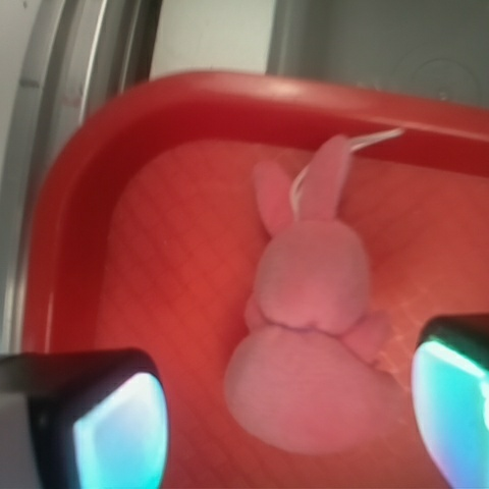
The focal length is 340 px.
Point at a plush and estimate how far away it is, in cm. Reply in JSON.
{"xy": [308, 391], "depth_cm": 7.5}
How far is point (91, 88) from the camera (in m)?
0.11
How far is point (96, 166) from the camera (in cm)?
10.3
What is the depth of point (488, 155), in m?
0.10
